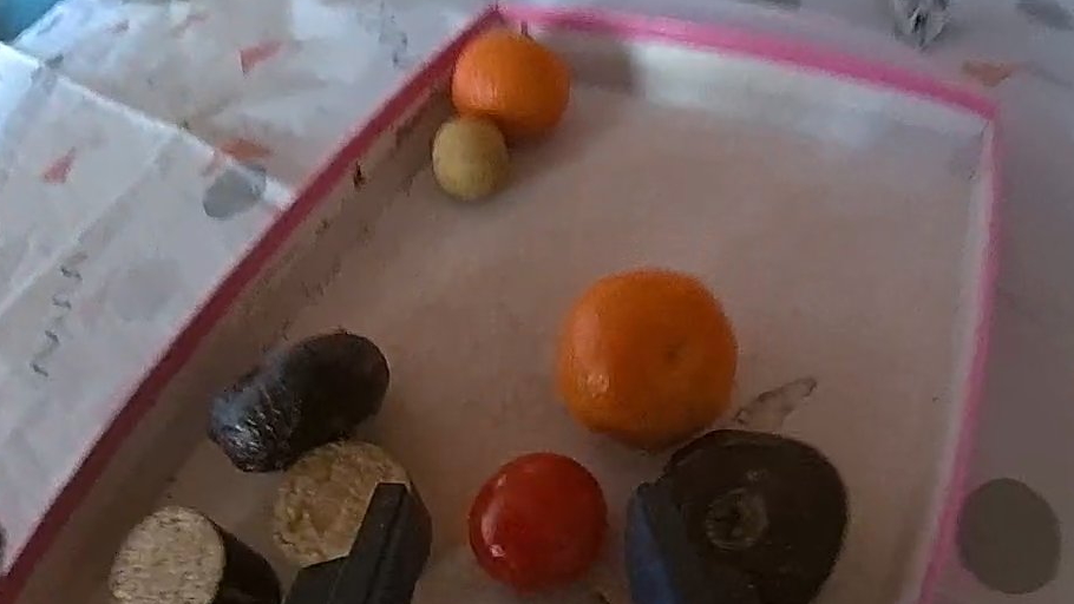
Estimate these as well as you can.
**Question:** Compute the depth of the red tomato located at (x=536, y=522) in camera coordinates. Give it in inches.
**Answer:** around 5.6 inches

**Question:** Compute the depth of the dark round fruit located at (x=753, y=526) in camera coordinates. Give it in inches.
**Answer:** around 5.1 inches

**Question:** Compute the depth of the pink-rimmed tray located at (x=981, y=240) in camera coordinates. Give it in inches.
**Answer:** around 6.5 inches

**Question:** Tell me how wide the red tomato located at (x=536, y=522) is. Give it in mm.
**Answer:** around 29 millimeters

